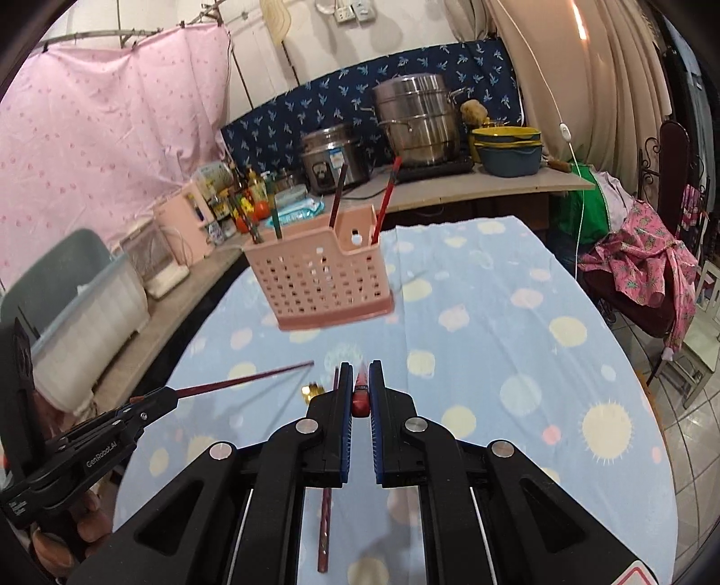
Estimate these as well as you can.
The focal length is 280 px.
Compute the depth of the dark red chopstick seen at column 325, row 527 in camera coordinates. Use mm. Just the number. 185
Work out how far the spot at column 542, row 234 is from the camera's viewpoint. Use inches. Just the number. 32
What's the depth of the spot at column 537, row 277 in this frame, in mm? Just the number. 368
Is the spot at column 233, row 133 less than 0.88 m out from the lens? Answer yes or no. no
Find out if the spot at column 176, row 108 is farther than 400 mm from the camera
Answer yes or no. yes
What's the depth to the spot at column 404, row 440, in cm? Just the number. 7
